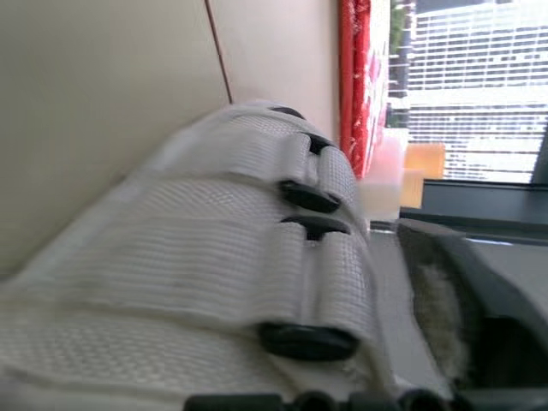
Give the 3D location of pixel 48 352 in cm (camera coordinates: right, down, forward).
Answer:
(-4.6, 2.9, 6.7)

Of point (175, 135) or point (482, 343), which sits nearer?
point (482, 343)

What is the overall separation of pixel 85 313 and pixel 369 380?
61mm

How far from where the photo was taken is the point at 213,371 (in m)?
0.066

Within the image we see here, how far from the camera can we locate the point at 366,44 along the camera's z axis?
304mm

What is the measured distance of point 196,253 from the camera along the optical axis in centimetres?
7.0

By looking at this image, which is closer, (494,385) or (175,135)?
(494,385)

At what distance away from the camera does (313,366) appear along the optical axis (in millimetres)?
64

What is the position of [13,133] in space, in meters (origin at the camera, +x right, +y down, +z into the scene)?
(-0.054, -0.015, 0.068)

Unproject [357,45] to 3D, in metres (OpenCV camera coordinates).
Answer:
(0.076, -0.149, 0.306)

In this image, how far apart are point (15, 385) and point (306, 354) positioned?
5.5 centimetres

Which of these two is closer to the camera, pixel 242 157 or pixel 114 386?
pixel 114 386

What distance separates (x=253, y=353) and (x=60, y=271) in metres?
0.048

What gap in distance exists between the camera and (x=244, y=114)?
11.2 centimetres

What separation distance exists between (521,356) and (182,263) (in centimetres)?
7.2

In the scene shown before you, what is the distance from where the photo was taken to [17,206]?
0.071 metres

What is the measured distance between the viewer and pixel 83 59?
0.080 meters

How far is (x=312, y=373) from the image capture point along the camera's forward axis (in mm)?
64

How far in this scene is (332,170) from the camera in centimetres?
9.3
